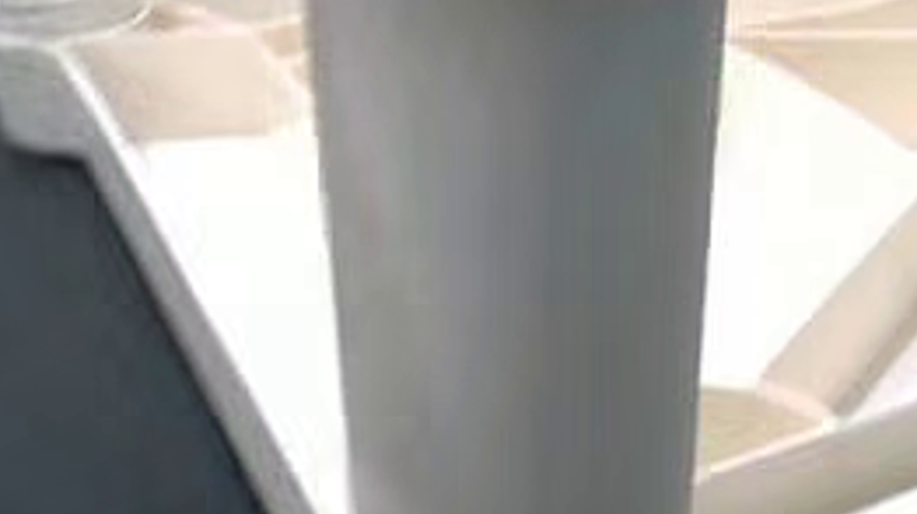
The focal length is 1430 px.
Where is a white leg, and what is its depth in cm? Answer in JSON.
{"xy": [516, 43], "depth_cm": 11.2}
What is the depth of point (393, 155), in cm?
12.1
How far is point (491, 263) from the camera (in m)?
0.12
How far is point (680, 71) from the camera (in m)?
0.12
